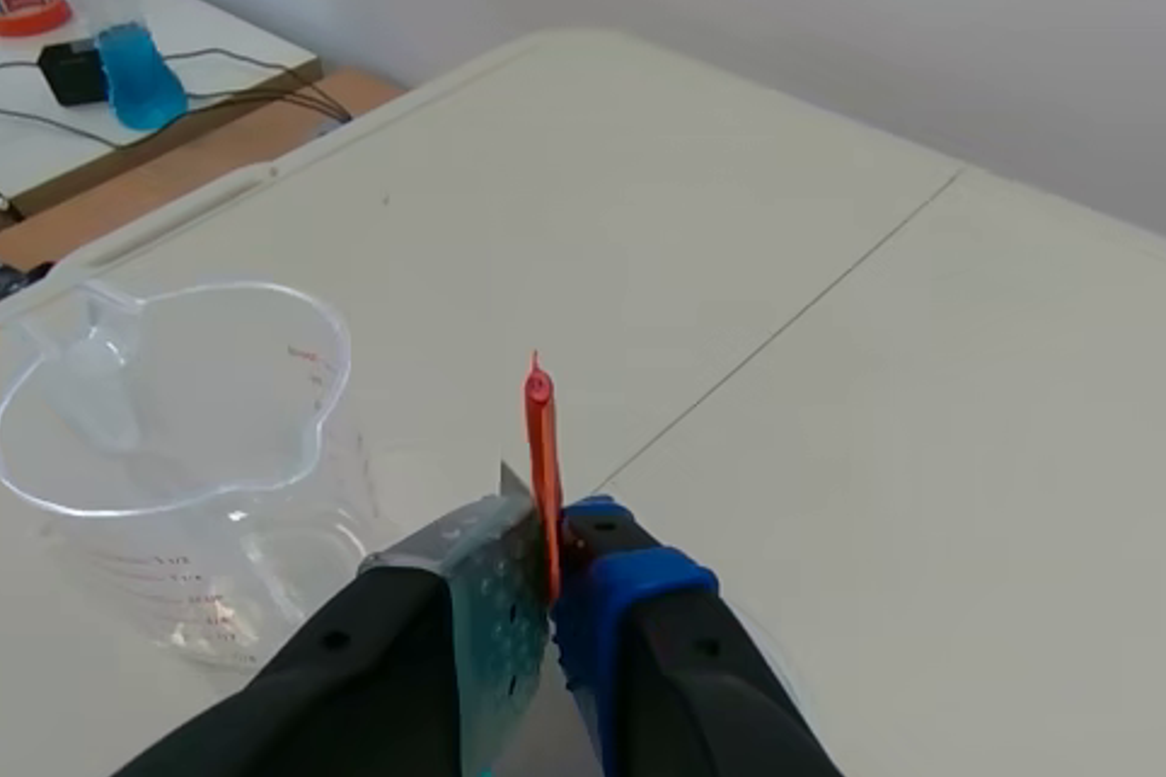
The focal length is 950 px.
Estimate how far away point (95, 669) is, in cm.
29.4
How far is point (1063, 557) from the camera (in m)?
0.316
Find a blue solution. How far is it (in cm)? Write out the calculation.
Position in the image: (146, 90)
Opposite edges: (109, 90), (163, 63)
Apparent size = √((163 − 109)² + (90 − 63)²) = 60 px
Actual size ≈ 5.7 cm
Depth = focal length × actual size / apparent size = 950 × 5.7 / 60 = 90.2 cm
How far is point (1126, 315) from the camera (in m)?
0.393
